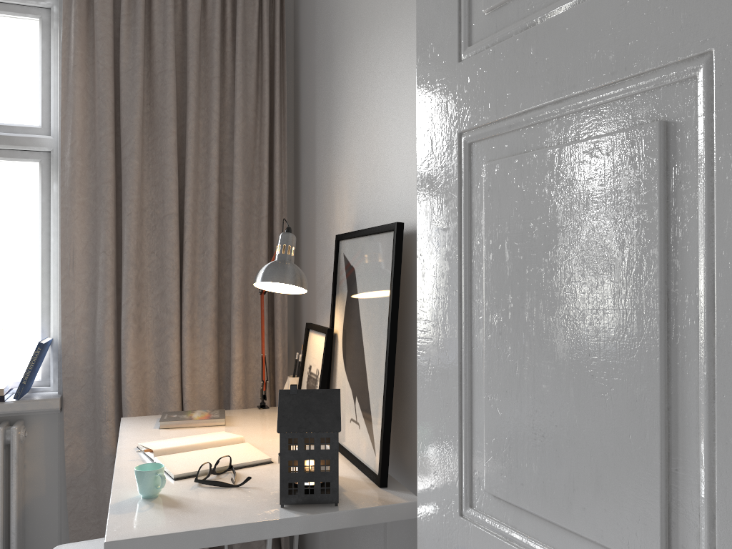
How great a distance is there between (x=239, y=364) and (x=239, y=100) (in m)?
1.02

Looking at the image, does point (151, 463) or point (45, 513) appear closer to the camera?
point (151, 463)

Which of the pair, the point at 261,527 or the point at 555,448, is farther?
the point at 261,527

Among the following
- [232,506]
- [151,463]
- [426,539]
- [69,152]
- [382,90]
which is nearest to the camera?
[426,539]

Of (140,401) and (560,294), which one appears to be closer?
(560,294)

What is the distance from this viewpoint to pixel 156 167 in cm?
241

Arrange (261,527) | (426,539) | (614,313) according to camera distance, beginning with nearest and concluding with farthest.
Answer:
1. (614,313)
2. (426,539)
3. (261,527)

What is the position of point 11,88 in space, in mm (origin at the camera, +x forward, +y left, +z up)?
(2446, 1367, 710)

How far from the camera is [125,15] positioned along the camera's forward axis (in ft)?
7.74

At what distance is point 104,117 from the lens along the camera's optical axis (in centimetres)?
232

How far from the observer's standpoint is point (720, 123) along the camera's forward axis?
2.06ft

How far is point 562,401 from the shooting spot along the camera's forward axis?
2.66ft

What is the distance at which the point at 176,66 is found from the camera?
2472mm

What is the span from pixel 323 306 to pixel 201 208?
650mm

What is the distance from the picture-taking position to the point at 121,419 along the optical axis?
2166mm

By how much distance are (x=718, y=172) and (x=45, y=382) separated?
8.13 ft

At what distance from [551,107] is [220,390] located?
6.50 ft

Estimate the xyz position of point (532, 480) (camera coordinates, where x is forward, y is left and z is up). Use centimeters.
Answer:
(86, -23, -28)

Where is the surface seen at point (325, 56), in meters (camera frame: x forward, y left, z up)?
(2.24, 0.14, 0.76)

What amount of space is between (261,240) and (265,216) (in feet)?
0.31

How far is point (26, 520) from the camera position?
7.70ft

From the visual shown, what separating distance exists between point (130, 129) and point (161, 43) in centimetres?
36

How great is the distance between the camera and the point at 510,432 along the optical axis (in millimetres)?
897
